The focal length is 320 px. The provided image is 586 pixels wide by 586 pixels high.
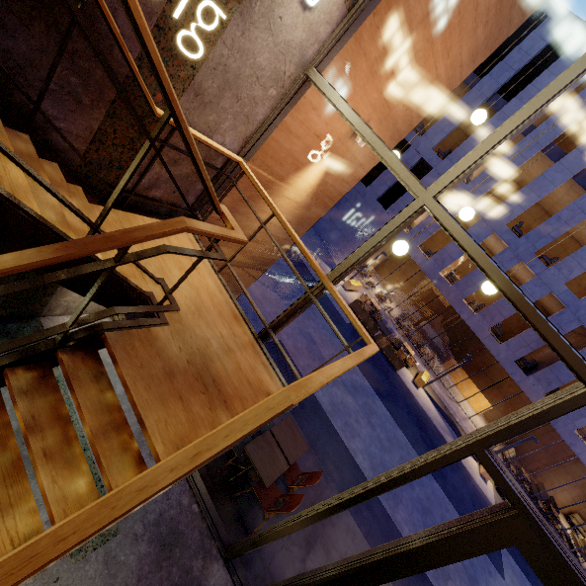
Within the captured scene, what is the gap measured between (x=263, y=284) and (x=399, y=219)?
27.2ft

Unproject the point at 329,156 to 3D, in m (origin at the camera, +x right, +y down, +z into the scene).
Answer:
(0.58, -2.16, 5.09)

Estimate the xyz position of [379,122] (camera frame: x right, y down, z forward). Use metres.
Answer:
(1.37, -2.69, 5.08)

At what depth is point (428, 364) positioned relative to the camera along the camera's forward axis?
67.0 ft

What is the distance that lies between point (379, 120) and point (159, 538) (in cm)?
653

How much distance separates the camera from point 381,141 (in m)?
3.13

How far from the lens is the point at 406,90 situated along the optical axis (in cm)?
481

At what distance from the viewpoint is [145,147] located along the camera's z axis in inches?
68.1

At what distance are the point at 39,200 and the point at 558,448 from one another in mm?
29402

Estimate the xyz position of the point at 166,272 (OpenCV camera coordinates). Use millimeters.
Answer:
(-1338, -215, 3336)

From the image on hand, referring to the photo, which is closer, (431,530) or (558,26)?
(431,530)

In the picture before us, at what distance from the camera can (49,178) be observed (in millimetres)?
2510

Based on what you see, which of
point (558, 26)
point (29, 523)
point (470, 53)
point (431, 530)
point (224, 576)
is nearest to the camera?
point (29, 523)

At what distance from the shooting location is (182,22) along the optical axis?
2.55 m

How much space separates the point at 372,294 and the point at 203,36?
1986 cm

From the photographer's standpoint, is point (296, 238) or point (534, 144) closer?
point (296, 238)

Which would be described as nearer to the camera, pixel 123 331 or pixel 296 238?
pixel 123 331

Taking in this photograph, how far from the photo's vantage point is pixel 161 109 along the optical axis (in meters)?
3.01

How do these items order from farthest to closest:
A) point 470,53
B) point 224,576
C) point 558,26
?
point 558,26, point 470,53, point 224,576

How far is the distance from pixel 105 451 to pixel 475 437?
290 centimetres

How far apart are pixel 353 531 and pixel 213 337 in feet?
18.0

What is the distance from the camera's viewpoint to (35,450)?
1886 mm

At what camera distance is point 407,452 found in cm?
1088
